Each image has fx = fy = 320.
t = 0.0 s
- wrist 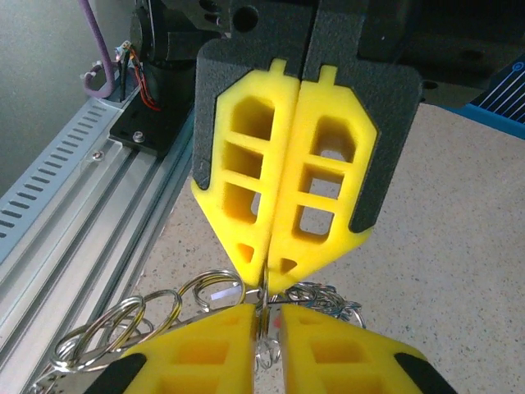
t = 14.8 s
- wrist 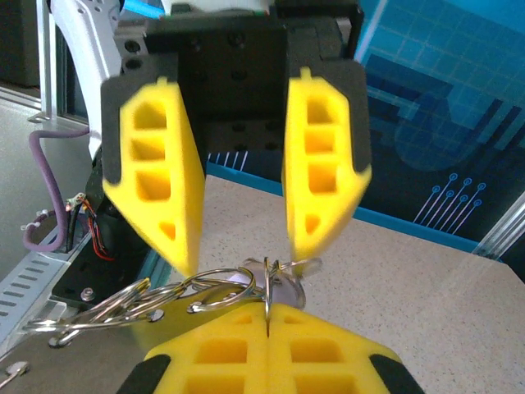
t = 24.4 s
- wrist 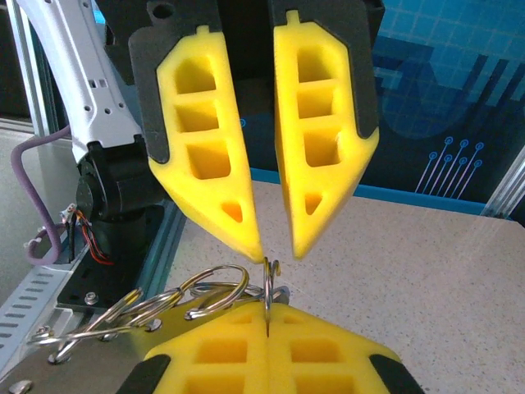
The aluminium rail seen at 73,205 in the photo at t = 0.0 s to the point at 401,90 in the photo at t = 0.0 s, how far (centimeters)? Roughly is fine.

34 cm

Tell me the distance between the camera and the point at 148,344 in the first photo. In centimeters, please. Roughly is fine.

7 cm

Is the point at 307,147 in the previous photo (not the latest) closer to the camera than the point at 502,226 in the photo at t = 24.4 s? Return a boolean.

True

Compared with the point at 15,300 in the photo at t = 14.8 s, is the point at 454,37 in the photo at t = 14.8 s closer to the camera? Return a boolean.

False

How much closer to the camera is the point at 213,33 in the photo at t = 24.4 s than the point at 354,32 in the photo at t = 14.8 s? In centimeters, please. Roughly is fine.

4 cm

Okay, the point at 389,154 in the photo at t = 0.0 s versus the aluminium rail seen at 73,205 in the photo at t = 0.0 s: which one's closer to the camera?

The point at 389,154 in the photo at t = 0.0 s

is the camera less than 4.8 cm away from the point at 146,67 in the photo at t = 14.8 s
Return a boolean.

False

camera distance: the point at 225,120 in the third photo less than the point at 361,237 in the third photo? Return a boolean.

True

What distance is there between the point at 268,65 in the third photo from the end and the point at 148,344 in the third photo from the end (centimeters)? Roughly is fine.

7 cm

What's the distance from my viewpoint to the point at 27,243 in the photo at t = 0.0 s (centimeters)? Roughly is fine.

29 cm

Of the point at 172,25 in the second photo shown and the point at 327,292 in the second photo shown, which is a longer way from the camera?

The point at 327,292 in the second photo shown

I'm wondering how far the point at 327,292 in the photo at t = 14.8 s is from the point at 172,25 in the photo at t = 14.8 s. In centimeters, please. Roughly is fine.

42 cm

